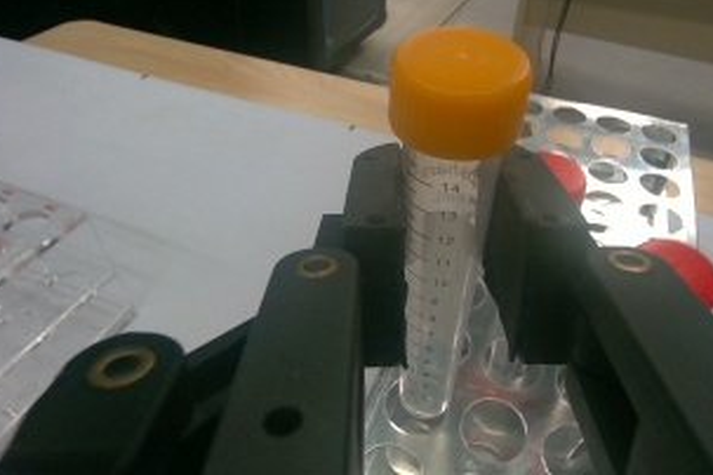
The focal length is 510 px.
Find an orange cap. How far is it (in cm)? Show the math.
Pixel: (460, 71)
Endpoints: (392, 88), (526, 97)
Span in the image = √((526 − 392)² + (97 − 88)²) = 134 px
Real span ≈ 1.8 cm
Depth = focal length × real span / span in the image = 510 × 1.8 / 134 = 6.9 cm
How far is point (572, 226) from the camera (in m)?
0.076
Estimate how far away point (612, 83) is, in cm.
200.7
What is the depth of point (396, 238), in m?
0.076
